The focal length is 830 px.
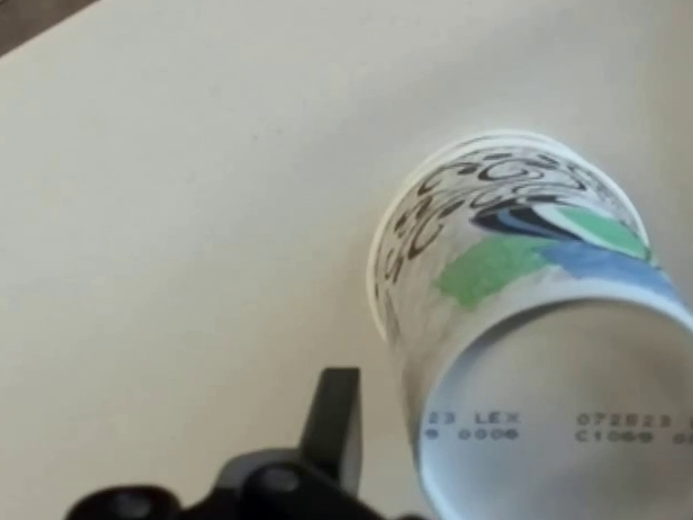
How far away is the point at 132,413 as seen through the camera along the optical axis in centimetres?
29.9

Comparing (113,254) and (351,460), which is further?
(113,254)

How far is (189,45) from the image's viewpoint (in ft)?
0.870

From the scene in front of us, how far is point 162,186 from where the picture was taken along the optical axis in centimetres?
27.7

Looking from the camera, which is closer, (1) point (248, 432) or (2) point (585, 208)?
(2) point (585, 208)

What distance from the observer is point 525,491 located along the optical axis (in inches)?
6.29

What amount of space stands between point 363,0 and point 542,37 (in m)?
0.056

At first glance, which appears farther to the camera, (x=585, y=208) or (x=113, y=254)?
(x=113, y=254)

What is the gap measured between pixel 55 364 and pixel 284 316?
8.2cm

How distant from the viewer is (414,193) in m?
0.247

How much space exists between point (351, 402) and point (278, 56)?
153mm

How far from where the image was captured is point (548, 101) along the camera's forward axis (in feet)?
0.850

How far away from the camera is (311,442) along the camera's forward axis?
127 mm

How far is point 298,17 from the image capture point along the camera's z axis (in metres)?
0.260

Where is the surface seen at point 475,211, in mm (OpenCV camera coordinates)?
(32, -12, 200)

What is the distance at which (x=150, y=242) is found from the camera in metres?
0.282

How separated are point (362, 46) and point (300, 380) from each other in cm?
11.4

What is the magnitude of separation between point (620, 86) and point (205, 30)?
0.130 metres

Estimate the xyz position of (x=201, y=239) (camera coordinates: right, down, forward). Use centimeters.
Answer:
(-4.7, -0.7, 28.0)

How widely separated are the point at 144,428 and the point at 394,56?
0.513ft

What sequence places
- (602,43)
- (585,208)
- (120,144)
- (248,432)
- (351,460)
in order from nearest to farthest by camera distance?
1. (351,460)
2. (585,208)
3. (602,43)
4. (120,144)
5. (248,432)

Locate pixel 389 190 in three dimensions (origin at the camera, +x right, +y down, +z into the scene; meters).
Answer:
(0.014, -0.022, 0.271)

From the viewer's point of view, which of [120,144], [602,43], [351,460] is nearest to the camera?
[351,460]
